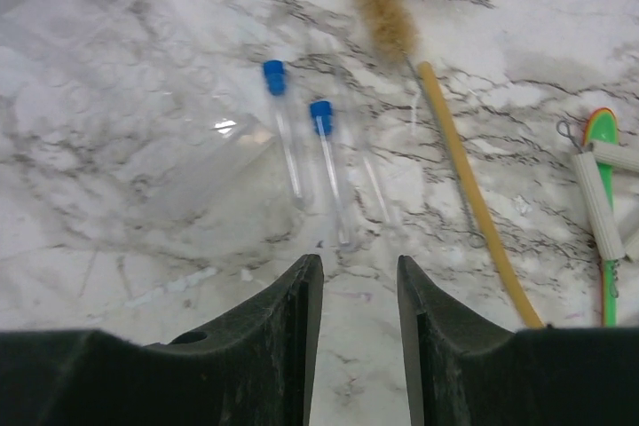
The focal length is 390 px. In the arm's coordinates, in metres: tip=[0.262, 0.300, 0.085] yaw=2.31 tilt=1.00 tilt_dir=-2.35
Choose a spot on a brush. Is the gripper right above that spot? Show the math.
Brush: at (384, 27)
Spot straight below the gripper: (373, 264)
Error right in the picture ≈ 0.008 m
Error up in the picture ≈ 0.126 m
Picture right, in the arm's axes = (cos(yaw), sin(yaw)) = (cos(2.31), sin(2.31)) = (-0.674, 0.739)
Picture up, in the arm's axes = (-sin(yaw), cos(yaw)) = (-0.739, -0.674)
Move = error right * picture right + error up * picture up = 0.008 * (-0.674, 0.739) + 0.126 * (-0.739, -0.674) = (-0.099, -0.079) m
Goal = tip + move = (0.262, 0.300) + (-0.099, -0.079) = (0.163, 0.221) m
Length of the move = sqrt((-0.099)^2 + (-0.079)^2) = 0.127 m
Lined up (within 0.02 m)? 0.127 >= 0.02, so no
